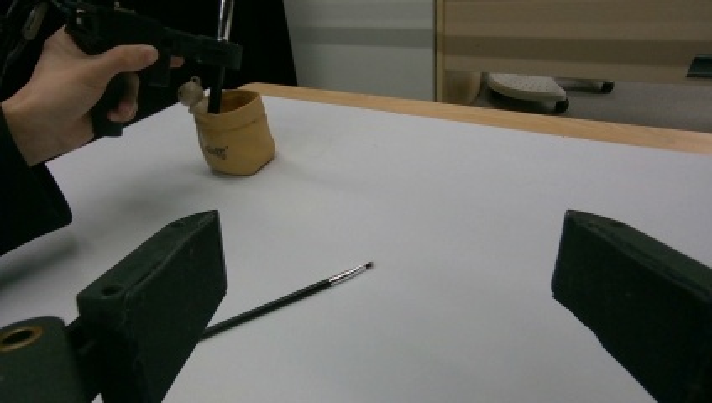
The spot at (145, 183) and the spot at (635, 271): which of them is farther from the lens?

the spot at (145, 183)

Find the distance between the spot at (439, 209) and the camera. Use centimeters.

~32.6 cm

Is the spot at (373, 81) or the spot at (222, 160) the nearer one?

the spot at (222, 160)

I'd like the distance from the camera to the spot at (534, 32). Use centimeters.

~127.3 cm

distance camera the spot at (679, 172)
Use centimeters.

~32.6 cm

Give the 3D distance separating the spot at (373, 81) and the spot at (679, 172). Use centimeters.

~143.4 cm

